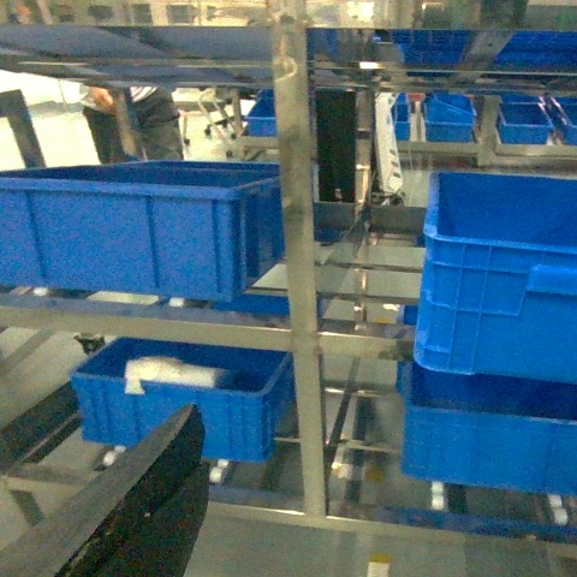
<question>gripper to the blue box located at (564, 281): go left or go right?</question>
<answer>right</answer>
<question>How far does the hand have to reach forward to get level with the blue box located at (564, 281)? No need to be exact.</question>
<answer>34 cm</answer>
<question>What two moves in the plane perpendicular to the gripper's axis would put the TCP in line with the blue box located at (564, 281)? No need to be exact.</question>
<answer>right by 19 cm, then down by 16 cm</answer>
